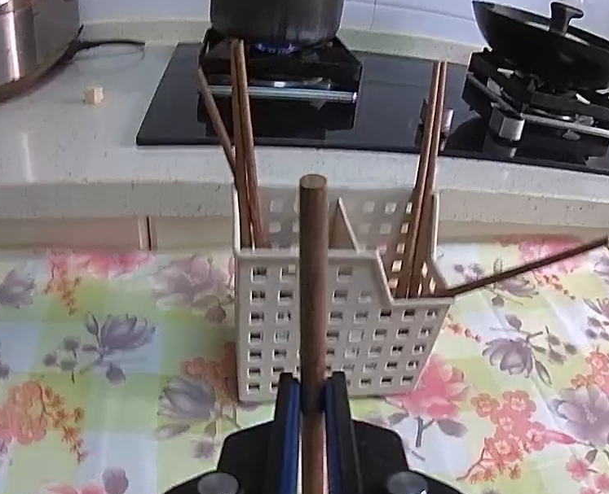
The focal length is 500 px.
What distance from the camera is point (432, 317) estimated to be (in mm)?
337

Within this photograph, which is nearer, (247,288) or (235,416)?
(247,288)

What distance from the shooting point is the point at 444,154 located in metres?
0.55

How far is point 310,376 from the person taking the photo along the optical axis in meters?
0.12

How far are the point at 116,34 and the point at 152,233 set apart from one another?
591 mm

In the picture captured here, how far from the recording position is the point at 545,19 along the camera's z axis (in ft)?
2.66

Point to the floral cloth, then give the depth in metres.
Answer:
(28,421), 0.327 metres

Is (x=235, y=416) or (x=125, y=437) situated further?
(x=235, y=416)

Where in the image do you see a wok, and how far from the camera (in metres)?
(567, 43), 0.612 metres

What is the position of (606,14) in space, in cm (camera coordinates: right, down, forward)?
(73.1, -57.8, 97.2)

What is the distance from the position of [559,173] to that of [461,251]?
16.8 cm

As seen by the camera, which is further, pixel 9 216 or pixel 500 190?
pixel 500 190

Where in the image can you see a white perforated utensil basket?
(339, 326)

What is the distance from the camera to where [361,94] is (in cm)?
68.6

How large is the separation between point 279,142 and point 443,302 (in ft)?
0.90

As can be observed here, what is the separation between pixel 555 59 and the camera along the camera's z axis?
0.65 meters

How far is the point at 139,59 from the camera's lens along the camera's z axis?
773 mm

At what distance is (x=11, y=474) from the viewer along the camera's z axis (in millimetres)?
288

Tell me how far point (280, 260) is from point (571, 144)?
57.8 cm

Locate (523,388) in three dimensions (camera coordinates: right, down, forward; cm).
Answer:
(19.6, 12.5, 40.7)
